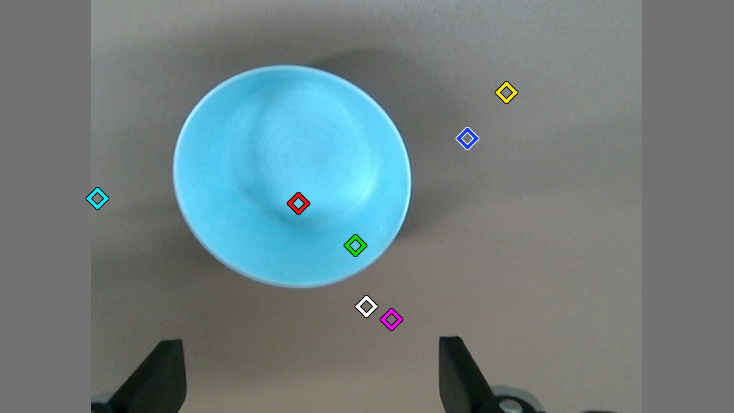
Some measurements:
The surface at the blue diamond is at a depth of 0.253 m.
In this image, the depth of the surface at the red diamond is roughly 0.268 m.
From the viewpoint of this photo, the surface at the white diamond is 0.300 m away.
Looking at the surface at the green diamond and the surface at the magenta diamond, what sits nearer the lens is the surface at the green diamond.
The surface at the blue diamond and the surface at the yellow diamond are 0.033 m apart.
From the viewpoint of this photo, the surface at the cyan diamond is 0.265 m away.
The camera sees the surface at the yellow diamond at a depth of 0.242 m.
